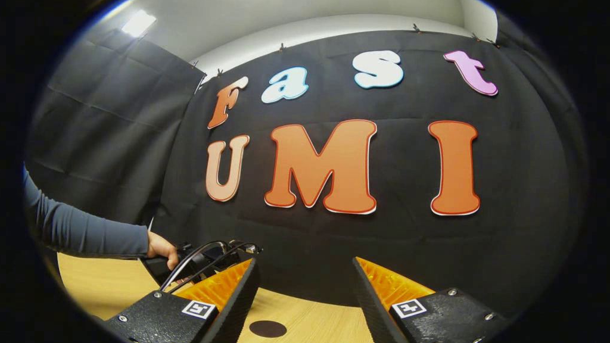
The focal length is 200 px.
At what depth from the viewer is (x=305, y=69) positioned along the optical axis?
70.1cm

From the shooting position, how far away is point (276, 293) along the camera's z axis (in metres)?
0.547

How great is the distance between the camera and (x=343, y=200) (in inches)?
19.44

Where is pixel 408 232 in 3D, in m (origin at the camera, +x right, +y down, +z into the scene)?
(0.260, 0.170, 0.404)

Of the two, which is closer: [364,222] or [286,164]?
[364,222]

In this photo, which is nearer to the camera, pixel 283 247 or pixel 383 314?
pixel 383 314

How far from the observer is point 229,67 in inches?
42.44

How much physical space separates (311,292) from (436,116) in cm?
70.1

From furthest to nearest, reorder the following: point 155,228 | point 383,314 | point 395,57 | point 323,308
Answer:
point 155,228 > point 395,57 > point 323,308 > point 383,314

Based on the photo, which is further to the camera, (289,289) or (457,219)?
(289,289)

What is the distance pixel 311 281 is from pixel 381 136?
525mm

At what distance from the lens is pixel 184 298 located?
6.2 cm

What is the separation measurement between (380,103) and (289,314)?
2.501 feet

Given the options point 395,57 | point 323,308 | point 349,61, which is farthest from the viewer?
point 349,61

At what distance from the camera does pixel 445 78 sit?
414 millimetres

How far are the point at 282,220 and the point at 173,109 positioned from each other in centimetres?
100.6

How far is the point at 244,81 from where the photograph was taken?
876 millimetres

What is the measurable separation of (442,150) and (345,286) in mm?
498

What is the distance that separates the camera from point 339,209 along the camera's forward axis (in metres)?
0.494

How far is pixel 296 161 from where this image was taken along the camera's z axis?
58.6 centimetres

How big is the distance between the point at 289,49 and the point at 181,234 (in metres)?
1.226

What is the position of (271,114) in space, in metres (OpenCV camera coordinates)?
(-0.127, -0.252, 0.701)

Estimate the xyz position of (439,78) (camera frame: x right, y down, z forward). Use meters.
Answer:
(0.428, -0.347, 0.424)
